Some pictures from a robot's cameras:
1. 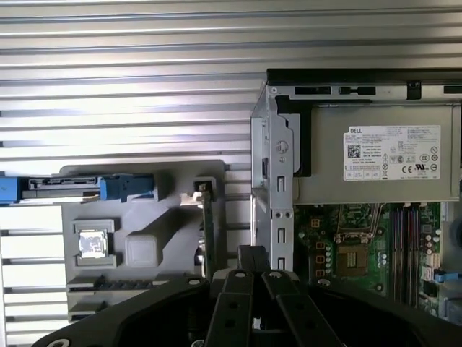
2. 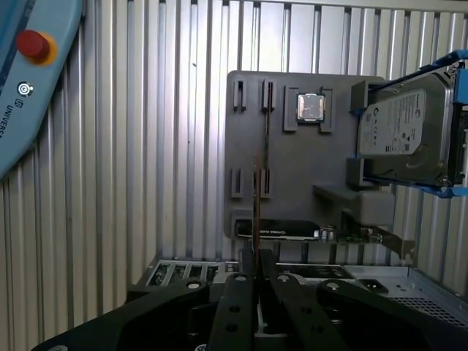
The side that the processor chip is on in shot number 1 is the left.
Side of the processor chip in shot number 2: right.
